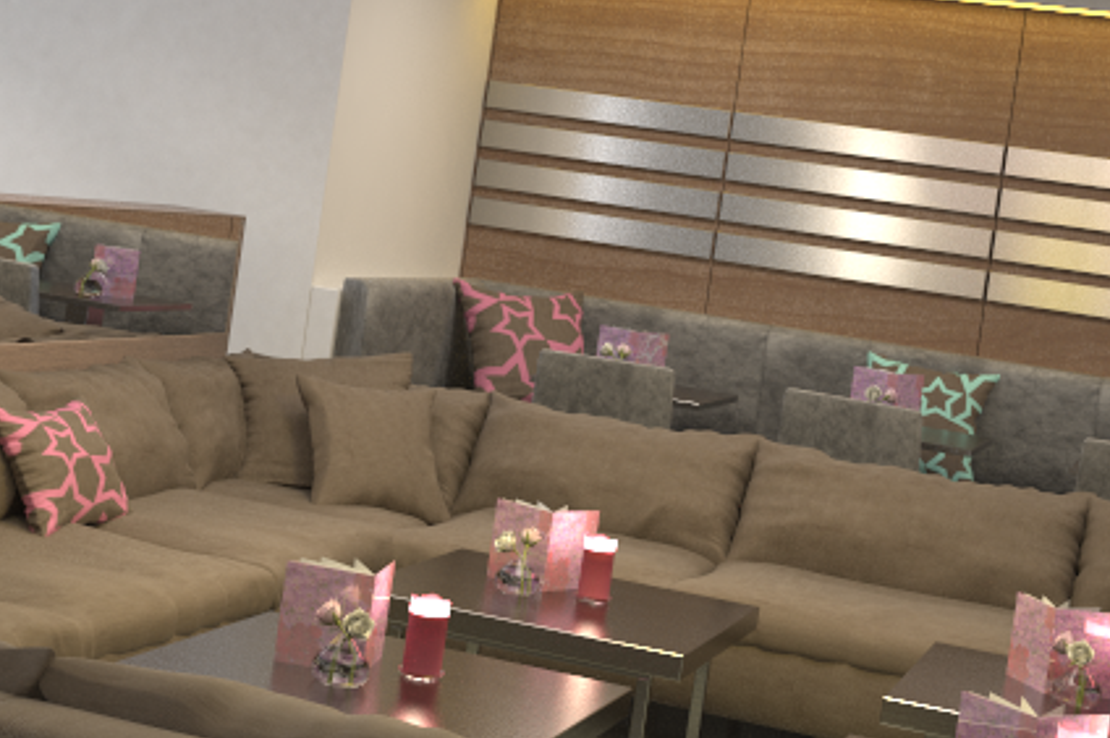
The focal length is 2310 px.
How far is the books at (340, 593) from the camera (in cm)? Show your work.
Endpoints: (277, 613), (387, 613)
Actual size ≈ 17.5 cm
Apparent size = 387 − 277 = 110 px
Distance from the camera = focal length × actual size ÷ apparent size = 2310 × 17.5 ÷ 110 = 367.5 cm
